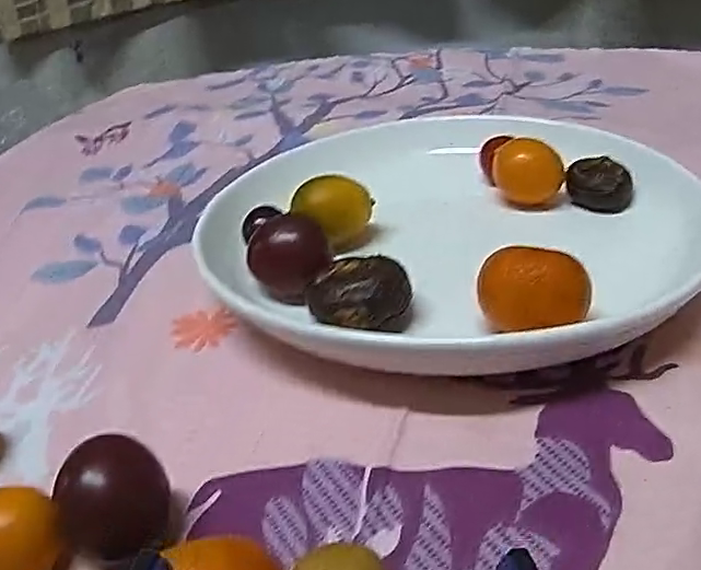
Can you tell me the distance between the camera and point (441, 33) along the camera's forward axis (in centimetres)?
111.7

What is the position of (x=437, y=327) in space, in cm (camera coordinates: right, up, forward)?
(3.6, -1.7, 27.5)

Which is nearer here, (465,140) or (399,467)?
(399,467)

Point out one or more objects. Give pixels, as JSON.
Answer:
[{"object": "white oval plate", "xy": [672, 260]}]

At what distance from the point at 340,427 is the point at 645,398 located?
0.11 metres

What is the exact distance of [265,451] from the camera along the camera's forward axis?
232 mm

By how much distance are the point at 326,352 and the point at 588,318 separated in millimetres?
111

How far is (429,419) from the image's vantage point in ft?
0.76

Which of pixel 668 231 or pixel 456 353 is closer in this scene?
pixel 456 353

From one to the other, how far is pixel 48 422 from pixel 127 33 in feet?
3.86

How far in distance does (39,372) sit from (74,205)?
0.728 feet

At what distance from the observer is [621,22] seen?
1014 mm

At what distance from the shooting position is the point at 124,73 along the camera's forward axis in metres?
1.29

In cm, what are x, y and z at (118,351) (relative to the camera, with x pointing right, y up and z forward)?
(-10.8, -2.9, 30.1)

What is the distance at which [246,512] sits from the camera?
20.9 cm

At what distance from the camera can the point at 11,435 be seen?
26.2cm

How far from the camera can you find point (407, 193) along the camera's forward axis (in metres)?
0.40

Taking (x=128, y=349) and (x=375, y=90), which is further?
(x=375, y=90)
